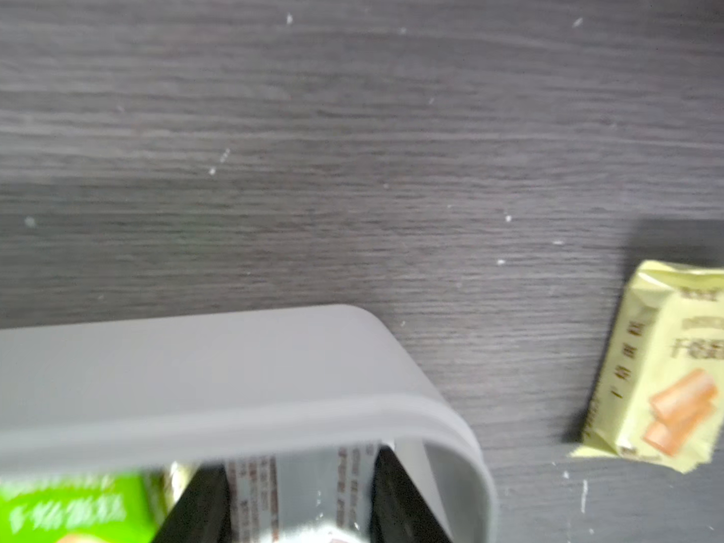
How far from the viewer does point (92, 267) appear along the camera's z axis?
9.3cm

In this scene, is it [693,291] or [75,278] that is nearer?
[75,278]

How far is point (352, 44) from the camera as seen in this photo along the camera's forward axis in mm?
97

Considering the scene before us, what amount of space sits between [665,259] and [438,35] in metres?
0.11

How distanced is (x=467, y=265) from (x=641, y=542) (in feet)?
0.52

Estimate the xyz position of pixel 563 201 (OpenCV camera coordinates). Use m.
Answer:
(0.066, -0.022, 0.125)

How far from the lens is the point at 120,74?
8.3 centimetres

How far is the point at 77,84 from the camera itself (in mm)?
81

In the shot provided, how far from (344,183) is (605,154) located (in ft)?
0.29

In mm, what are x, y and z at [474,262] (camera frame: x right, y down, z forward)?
(37, -3, 123)

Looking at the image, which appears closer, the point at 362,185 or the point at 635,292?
the point at 362,185

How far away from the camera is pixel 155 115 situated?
8.8cm

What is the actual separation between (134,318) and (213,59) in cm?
7.7

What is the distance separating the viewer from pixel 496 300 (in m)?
0.13

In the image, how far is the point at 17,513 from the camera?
0.07 metres

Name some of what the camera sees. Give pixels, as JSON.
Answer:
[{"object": "white packet", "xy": [300, 508]}]

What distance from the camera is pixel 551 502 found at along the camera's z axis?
0.16m

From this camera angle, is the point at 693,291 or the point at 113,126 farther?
the point at 693,291
